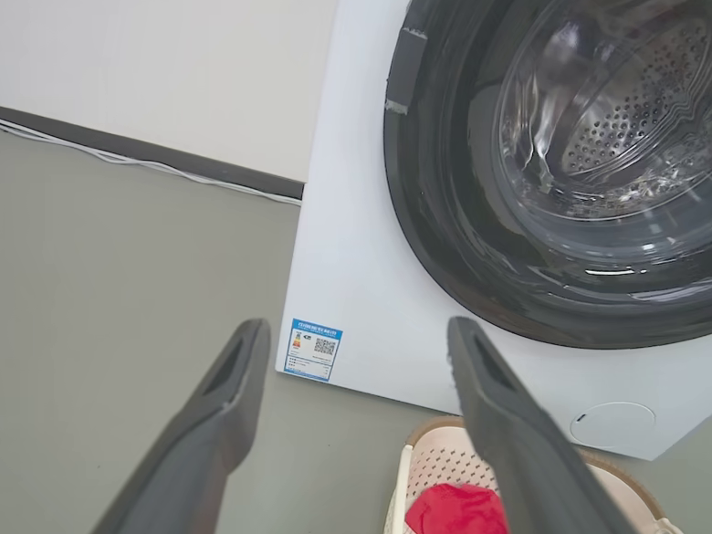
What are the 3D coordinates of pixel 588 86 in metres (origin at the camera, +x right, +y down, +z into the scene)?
(0.225, -0.175, 0.444)

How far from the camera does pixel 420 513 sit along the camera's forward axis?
0.563 meters

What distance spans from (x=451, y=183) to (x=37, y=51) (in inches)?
47.81

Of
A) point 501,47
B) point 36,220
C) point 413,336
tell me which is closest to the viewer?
point 501,47

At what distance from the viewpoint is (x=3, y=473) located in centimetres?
51.9

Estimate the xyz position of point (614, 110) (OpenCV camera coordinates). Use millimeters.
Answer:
(258, -156, 455)

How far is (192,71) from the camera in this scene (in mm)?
1136

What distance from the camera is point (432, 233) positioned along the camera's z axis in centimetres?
48.5

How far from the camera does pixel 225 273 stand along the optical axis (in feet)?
3.017

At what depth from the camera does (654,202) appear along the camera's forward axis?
19.38 inches

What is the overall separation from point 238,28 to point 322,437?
0.919 m

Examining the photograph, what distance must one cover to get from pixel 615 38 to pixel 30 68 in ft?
4.430

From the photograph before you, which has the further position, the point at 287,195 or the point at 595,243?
the point at 287,195

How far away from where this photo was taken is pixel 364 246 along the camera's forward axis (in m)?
0.540

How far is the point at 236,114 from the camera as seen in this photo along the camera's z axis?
3.875 ft

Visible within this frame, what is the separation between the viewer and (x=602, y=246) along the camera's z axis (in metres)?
0.508

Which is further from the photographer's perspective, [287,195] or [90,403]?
[287,195]

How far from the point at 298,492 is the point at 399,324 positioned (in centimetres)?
25.5

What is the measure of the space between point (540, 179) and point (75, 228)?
2.902 ft

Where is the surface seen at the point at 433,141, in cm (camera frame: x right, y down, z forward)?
(7.2, -11.8, 43.7)

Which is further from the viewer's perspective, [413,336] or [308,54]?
[308,54]

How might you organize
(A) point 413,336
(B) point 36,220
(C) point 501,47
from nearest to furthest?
(C) point 501,47, (A) point 413,336, (B) point 36,220

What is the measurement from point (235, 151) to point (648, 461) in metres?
1.155
